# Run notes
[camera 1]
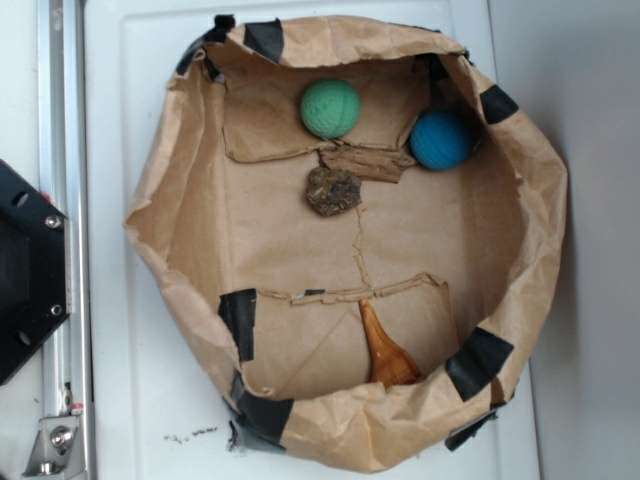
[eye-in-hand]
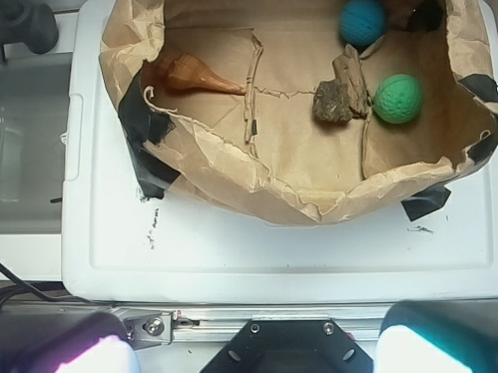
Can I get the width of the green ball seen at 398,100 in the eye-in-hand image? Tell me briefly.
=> About 3.8cm.
